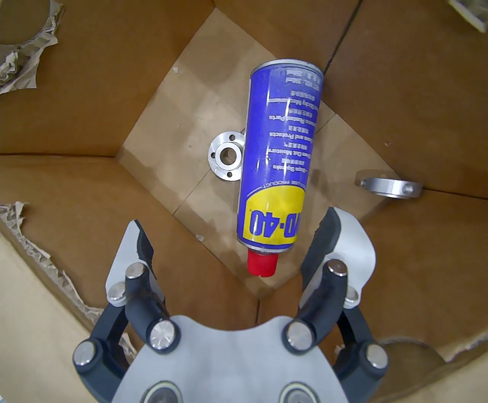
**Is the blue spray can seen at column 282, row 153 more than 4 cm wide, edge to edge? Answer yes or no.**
Yes.

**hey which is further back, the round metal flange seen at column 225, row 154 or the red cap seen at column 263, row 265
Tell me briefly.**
The round metal flange, it's more distant.

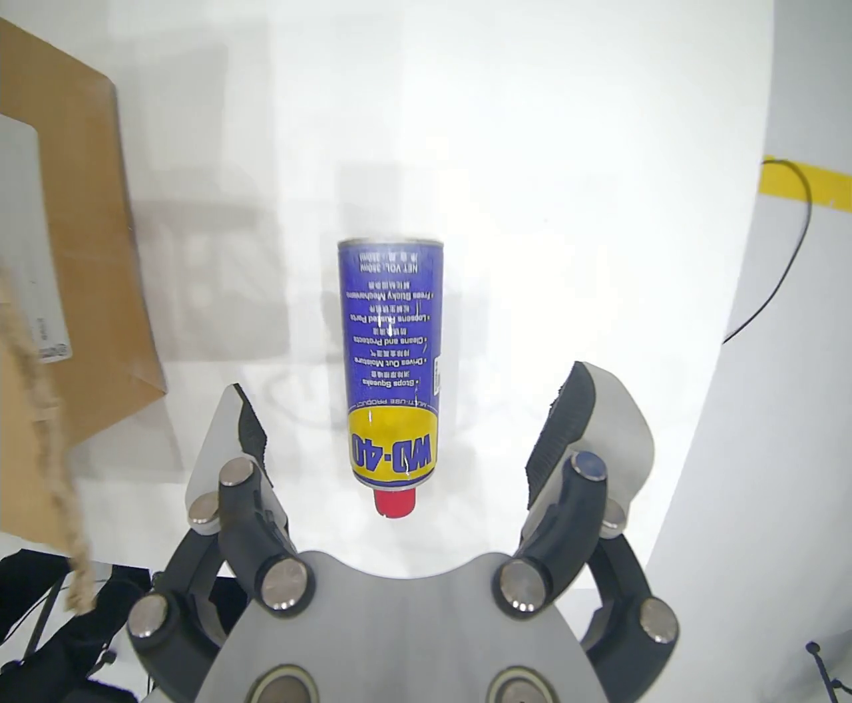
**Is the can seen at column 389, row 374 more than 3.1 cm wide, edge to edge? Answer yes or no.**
Yes.

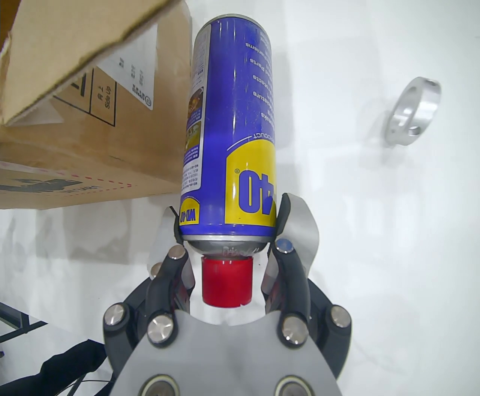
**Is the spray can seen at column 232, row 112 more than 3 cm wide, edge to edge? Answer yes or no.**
Yes.

